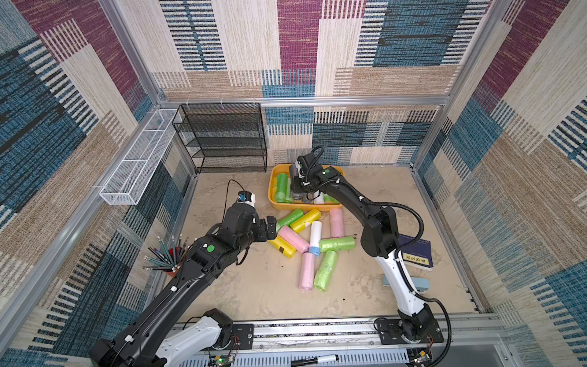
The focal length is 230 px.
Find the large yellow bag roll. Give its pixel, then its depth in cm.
(274, 187), 109.4 cm
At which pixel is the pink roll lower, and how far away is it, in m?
(307, 259), 0.891 m
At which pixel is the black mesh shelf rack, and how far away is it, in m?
(221, 135), 1.113 m
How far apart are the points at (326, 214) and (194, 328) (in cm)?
64.9
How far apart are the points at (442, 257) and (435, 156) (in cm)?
46.8
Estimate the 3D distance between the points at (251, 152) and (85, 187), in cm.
68.0
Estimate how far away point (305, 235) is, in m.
0.969
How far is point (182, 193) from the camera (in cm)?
116.4
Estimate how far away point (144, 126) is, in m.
0.836
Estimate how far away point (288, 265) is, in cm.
90.4
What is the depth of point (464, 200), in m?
0.921
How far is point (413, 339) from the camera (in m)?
0.684
